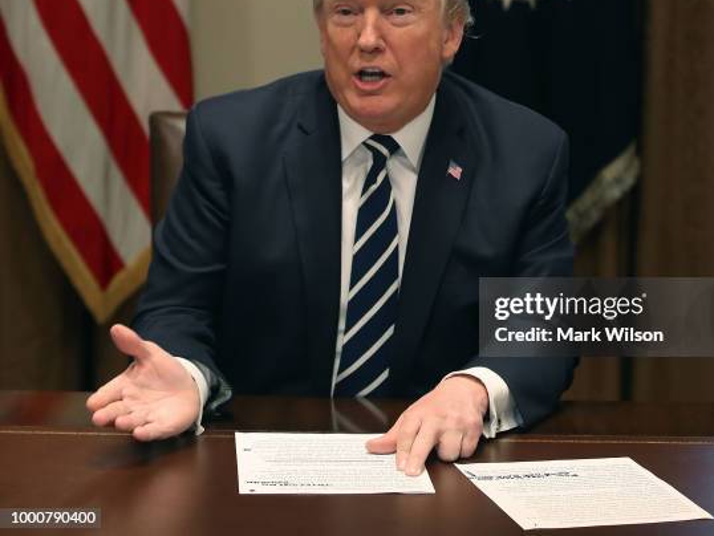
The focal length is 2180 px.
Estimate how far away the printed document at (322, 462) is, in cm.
274.1
